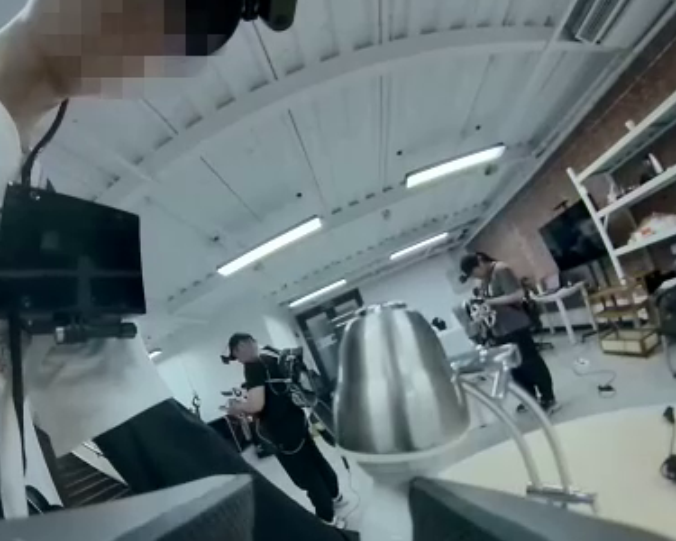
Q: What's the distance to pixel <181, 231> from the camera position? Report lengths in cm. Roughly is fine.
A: 252 cm
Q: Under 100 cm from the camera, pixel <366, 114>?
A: no
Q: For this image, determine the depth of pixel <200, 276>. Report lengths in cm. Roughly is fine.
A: 348 cm
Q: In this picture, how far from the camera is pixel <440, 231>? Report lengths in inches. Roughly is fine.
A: 186 in
